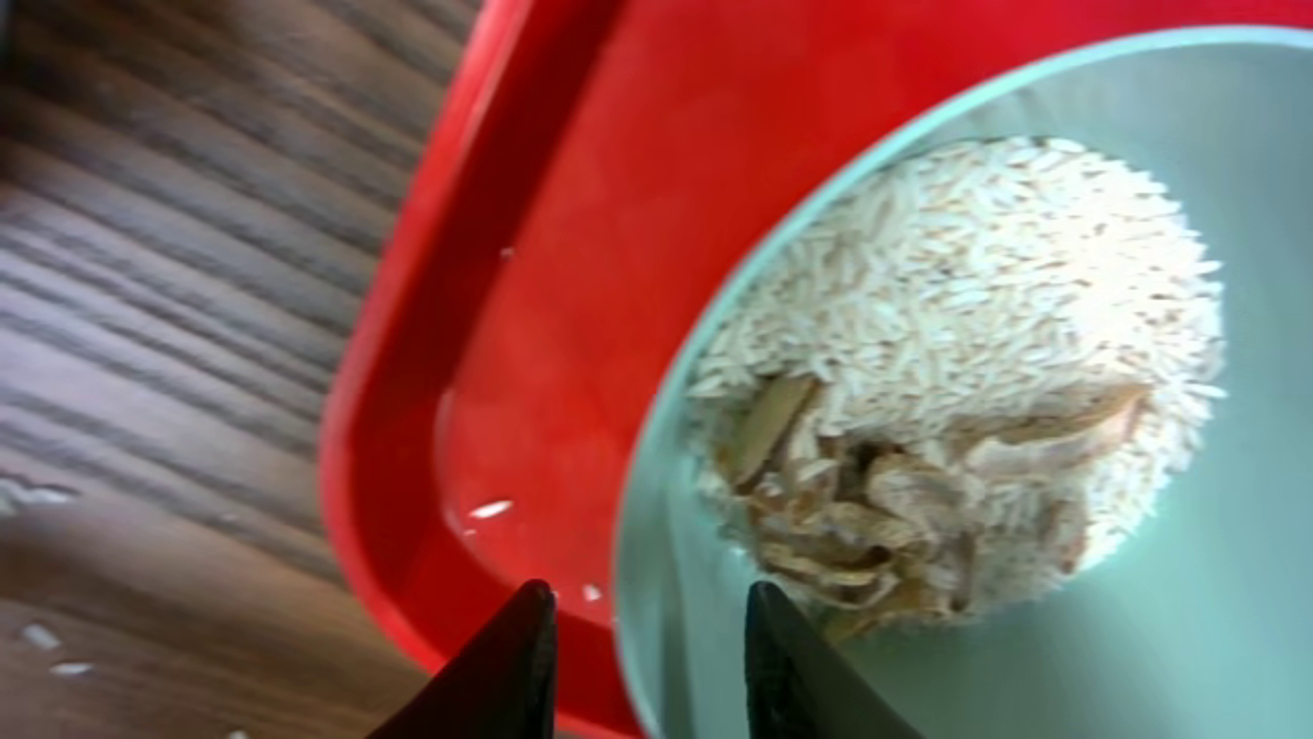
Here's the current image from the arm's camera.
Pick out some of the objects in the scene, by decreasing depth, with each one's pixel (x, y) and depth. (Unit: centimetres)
white rice: [37, 635]; 12.9 cm
dried brown food piece: [907, 598]; 12.7 cm
dried brown food piece: [961, 553]; 12.6 cm
dried brown food piece: [852, 600]; 12.6 cm
dried brown food piece: [836, 551]; 12.2 cm
dried brown food piece: [782, 559]; 12.2 cm
dried brown food piece: [852, 522]; 11.8 cm
dried brown food piece: [797, 512]; 11.7 cm
dried brown food piece: [905, 487]; 11.5 cm
red tray: [589, 175]; 10.9 cm
dried brown food piece: [780, 403]; 10.9 cm
white rice: [932, 292]; 10.7 cm

